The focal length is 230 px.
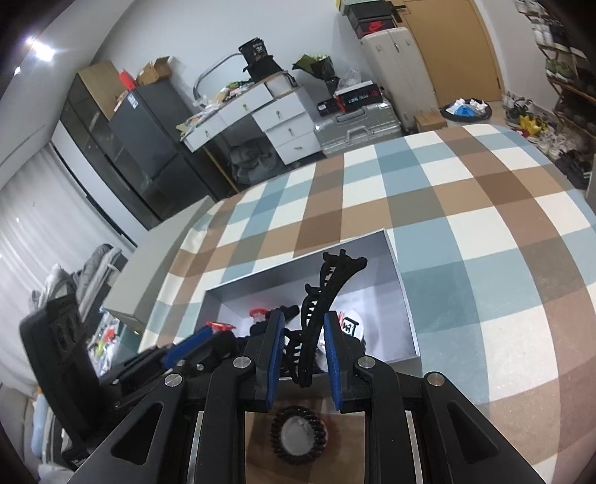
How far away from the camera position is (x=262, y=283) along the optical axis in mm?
208

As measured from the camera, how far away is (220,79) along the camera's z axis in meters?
1.409

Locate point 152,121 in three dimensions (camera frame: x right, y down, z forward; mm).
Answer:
(-1219, -1092, 1290)

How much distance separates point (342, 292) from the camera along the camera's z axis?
214 mm

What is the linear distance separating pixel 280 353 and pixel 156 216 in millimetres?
2764

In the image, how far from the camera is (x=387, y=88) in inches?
40.52

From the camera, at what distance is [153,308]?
366 millimetres

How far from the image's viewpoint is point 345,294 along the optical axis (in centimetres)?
21.4

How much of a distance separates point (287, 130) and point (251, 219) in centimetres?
124.8

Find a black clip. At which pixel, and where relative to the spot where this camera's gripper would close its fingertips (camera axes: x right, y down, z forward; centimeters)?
(327, 290), offset (1.2, -1.8, 0.3)

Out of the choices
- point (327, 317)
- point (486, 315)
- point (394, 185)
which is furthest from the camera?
point (394, 185)

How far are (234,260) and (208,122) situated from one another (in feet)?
5.002

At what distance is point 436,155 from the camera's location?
294mm

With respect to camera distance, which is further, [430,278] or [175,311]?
[175,311]

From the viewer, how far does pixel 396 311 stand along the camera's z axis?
178mm

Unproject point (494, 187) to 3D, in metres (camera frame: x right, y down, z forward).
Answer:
(0.232, -0.088, 0.201)

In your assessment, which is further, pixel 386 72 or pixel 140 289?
pixel 386 72

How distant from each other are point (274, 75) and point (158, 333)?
1535 millimetres
